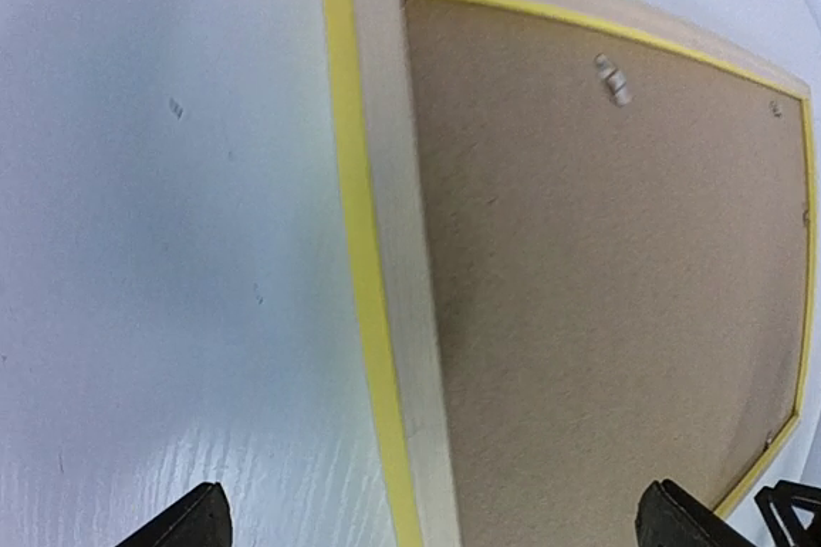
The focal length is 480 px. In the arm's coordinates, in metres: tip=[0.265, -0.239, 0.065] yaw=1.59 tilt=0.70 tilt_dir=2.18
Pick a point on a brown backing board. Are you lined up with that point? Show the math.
Brown backing board: pixel (607, 306)
Going straight down, the gripper lands at: (326, 427)
Error right in the image: about 0.124 m
Error up in the image: about 0.029 m
Image right, in the arm's axes = (cos(yaw), sin(yaw)) = (cos(1.59), sin(1.59)) = (-0.019, 1.000)
Image up, in the arm's axes = (-sin(yaw), cos(yaw)) = (-1.000, -0.019)
Move = error right * image right + error up * image up = 0.124 * (-0.019, 1.000) + 0.029 * (-1.000, -0.019) = (-0.031, 0.123) m
New position = tip + move = (0.265, -0.239) + (-0.031, 0.123) = (0.234, -0.116) m
Distance to move = sqrt((-0.031)^2 + 0.123^2) = 0.127 m
Lined up (within 0.02 m)? 0.127 >= 0.02, so no
